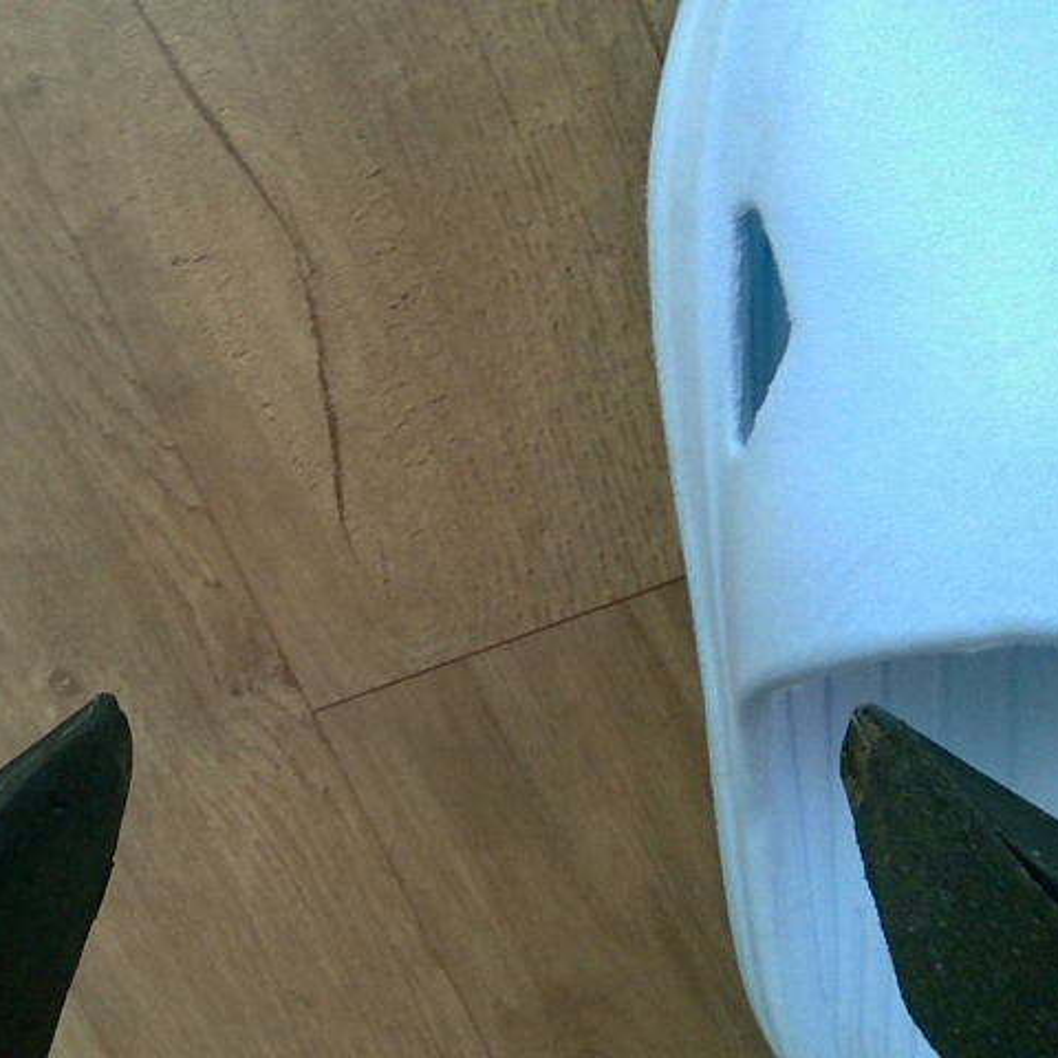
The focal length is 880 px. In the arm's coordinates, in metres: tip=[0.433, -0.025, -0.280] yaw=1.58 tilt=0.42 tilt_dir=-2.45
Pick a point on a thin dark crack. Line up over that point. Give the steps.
Thin dark crack: pixel (327, 393)
Going straight down, the gripper lands at: (539, 593)
Error right in the picture ≈ -0.040 m
Error up in the picture ≈ 0.035 m
Picture right, in the arm's axes = (cos(yaw), sin(yaw)) = (cos(1.58), sin(1.58)) = (-0.009, 1.000)
Picture up, in the arm's axes = (-sin(yaw), cos(yaw)) = (-1.000, -0.009)
Move = error right × picture right + error up × picture up = -0.040 × (-0.009, 1.000) + 0.035 × (-1.000, -0.009) = (-0.035, -0.040) m
Goal = tip + move = (0.433, -0.025) + (-0.035, -0.040) = (0.398, -0.065) m
Distance to move = √((-0.035)² + (-0.040)²) = 0.053 m
Lined up to begin with (within 0.02 m)? 0.053 ≥ 0.02, so no
